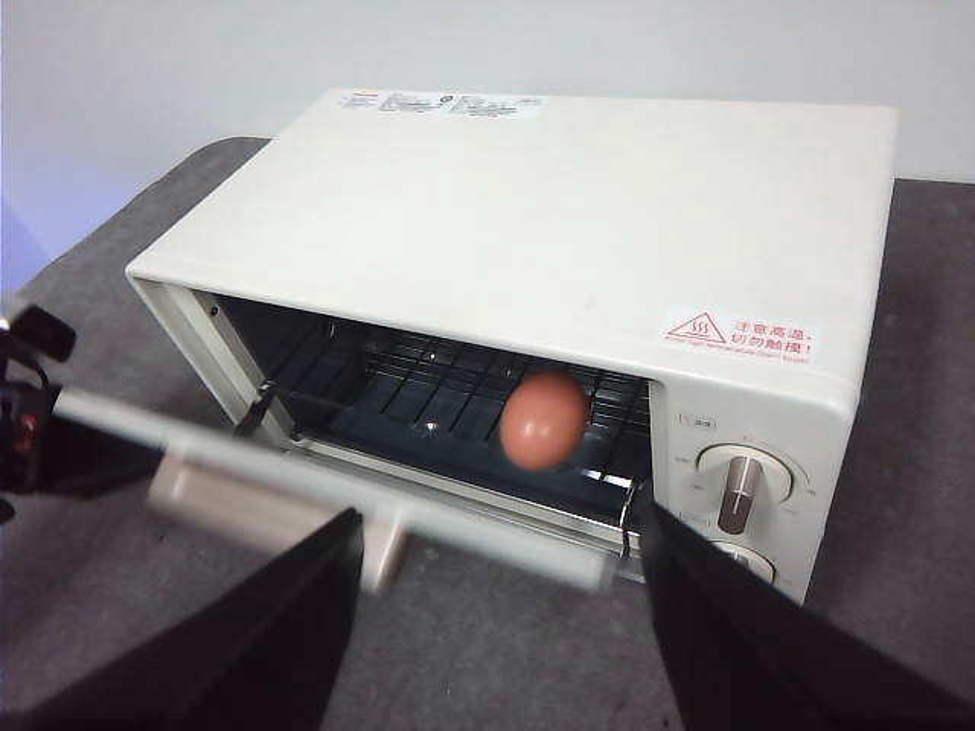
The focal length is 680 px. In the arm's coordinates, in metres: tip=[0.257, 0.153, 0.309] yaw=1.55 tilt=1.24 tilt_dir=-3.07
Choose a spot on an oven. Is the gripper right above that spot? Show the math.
Oven: at (610, 198)
Where the gripper would land: (576, 718)
Gap right in the image ≈ 0.037 m
Gap up in the image ≈ 0.230 m
Image right, in the arm's axes = (cos(yaw), sin(yaw)) = (cos(1.55), sin(1.55)) = (0.021, 1.000)
Image up, in the arm's axes = (-sin(yaw), cos(yaw)) = (-1.000, 0.021)
Move = gap right × image right + gap up × image up = 0.037 × (0.021, 1.000) + 0.230 × (-1.000, 0.021) = (-0.229, 0.042) m
Target = tip + move = (0.257, 0.153) + (-0.229, 0.042) = (0.028, 0.195) m
Distance to move = √((-0.229)² + 0.042²) = 0.233 m
Lined up (within 0.02 m)? 0.233 ≥ 0.02, so no
